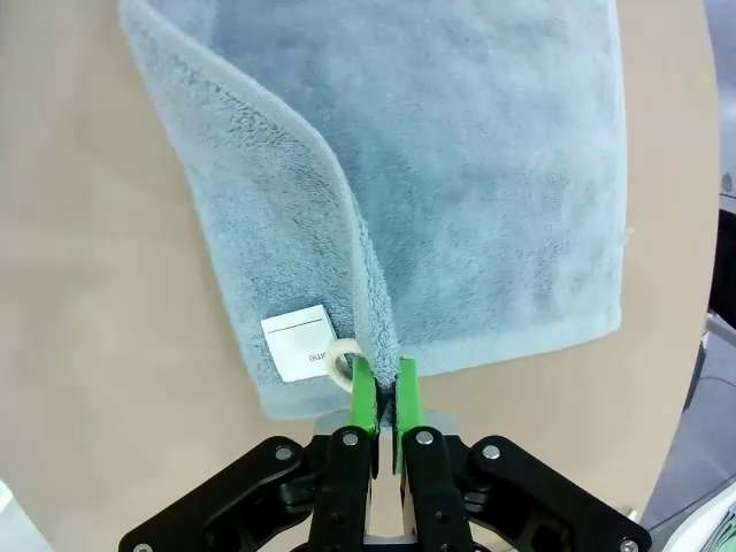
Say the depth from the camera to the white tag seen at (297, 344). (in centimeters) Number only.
19.6
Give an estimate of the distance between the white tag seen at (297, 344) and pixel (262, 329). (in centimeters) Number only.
1.8
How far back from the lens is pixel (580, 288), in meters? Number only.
0.229
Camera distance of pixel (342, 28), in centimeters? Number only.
16.9
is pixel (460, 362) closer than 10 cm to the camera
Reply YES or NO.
NO
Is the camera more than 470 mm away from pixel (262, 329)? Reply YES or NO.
NO
